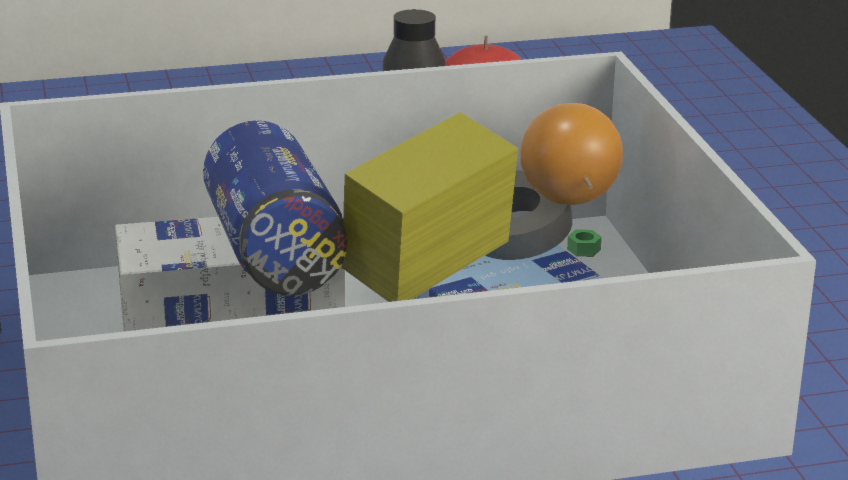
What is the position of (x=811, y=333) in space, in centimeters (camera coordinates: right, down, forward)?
(23.6, 5.7, 110.2)

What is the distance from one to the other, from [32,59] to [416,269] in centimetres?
72.6

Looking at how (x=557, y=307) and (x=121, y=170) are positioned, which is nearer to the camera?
(x=557, y=307)

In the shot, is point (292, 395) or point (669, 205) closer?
point (292, 395)

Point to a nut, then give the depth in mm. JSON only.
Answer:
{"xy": [584, 243], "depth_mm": 1176}

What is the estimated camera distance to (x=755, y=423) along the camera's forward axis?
0.968 m

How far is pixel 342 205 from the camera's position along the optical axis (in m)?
1.183

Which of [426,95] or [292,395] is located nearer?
[292,395]

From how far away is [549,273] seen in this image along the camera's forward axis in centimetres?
109.6

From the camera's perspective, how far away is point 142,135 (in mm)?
1126

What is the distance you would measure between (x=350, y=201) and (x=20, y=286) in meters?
0.174

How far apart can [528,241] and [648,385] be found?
18.4 centimetres

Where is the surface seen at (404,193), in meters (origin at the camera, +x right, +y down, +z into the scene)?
(-0.010, -0.024, 0.928)

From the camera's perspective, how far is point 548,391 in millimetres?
926

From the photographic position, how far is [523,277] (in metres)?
1.091

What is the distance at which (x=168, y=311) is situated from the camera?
3.365 feet

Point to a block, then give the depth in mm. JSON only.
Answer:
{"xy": [428, 207], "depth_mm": 930}

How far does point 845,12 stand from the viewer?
3771 mm

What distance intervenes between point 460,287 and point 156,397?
261 millimetres
